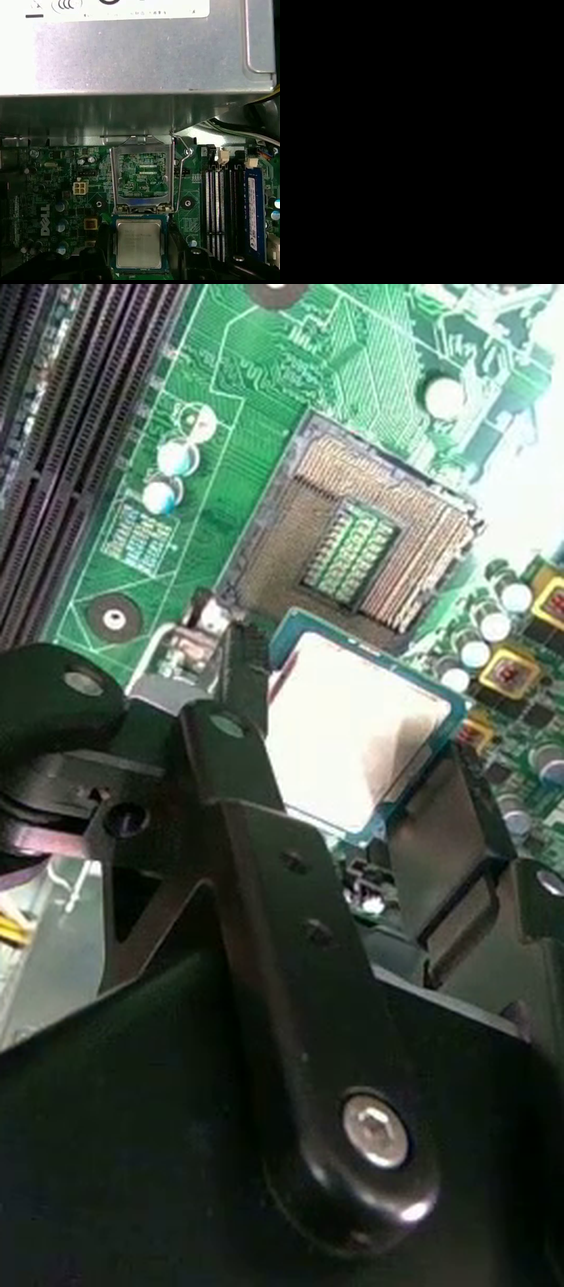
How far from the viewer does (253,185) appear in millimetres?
178

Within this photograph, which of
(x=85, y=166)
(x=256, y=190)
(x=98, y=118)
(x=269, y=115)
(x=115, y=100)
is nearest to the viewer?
(x=115, y=100)

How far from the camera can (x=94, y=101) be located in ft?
0.215

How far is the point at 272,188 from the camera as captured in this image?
0.202 metres

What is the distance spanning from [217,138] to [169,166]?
2.27 inches

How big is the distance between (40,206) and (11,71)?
6.46 inches

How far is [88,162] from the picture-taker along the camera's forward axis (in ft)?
0.640

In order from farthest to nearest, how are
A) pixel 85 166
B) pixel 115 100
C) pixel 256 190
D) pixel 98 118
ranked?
pixel 85 166 → pixel 256 190 → pixel 98 118 → pixel 115 100

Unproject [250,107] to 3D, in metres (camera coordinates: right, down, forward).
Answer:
(0.099, -0.029, 0.213)

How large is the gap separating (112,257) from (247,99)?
0.419 ft

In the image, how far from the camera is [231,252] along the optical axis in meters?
0.193

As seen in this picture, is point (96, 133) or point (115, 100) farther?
point (96, 133)

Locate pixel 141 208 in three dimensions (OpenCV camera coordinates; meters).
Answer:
(0.001, 0.056, 0.189)

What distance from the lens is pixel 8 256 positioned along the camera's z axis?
0.605 ft

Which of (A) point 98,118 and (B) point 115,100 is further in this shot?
(A) point 98,118

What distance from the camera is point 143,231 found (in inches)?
5.95

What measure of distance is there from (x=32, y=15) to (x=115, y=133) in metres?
0.129

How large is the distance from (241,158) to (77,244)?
5.96 inches

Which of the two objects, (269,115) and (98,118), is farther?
(269,115)

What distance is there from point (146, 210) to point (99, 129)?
0.269ft

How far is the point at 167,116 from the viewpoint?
9.7cm

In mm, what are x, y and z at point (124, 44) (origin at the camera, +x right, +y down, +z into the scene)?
(-4, -24, 57)

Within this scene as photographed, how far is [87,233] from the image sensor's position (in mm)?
191
